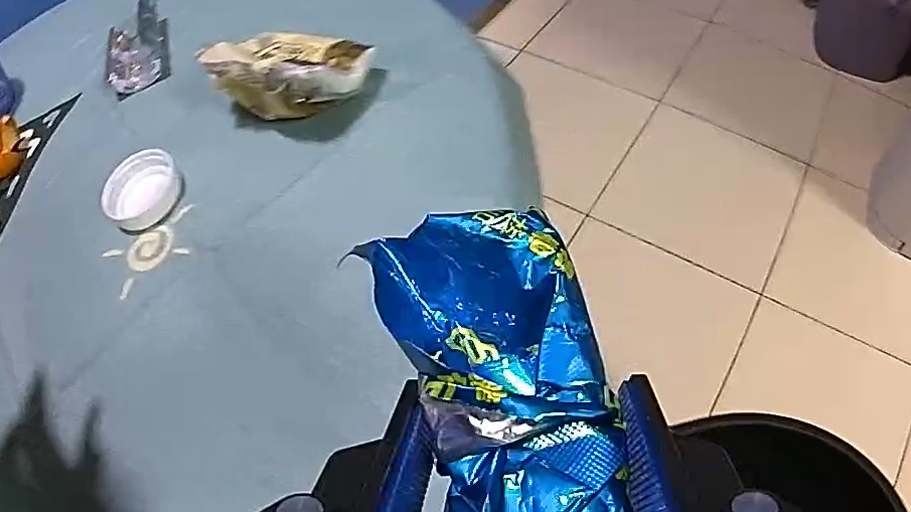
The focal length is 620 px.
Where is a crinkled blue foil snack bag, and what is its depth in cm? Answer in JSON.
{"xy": [478, 296], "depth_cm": 11.5}
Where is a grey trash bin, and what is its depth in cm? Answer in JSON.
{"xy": [865, 36], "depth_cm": 106.6}
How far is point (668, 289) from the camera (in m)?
0.887
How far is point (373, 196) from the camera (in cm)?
24.0
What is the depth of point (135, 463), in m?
0.178
